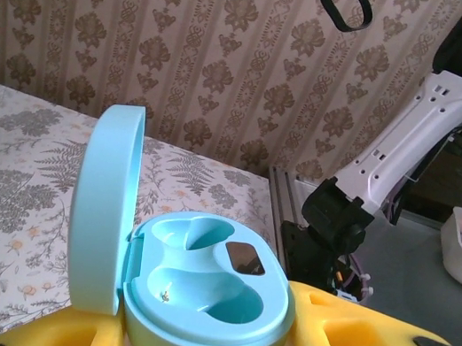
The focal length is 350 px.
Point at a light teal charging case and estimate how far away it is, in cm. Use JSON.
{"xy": [200, 281], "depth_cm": 8.2}
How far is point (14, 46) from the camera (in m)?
0.754
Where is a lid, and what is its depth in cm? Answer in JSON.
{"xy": [104, 202], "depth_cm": 6.2}
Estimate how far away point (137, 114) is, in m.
0.077
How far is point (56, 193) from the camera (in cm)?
51.1
